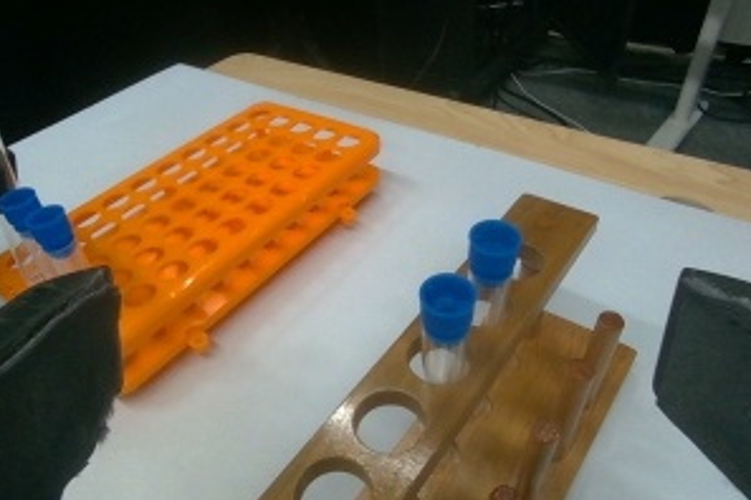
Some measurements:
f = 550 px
**To remove the part of the orange rack located at <195, 228> from the shot by discarding one half, right or left, which half goes?
a. left
b. right**
a

**Suppose a sheet of paper hides the photo's right half. Would most of the orange rack located at <195, 228> be hidden?
a. no
b. yes**
a

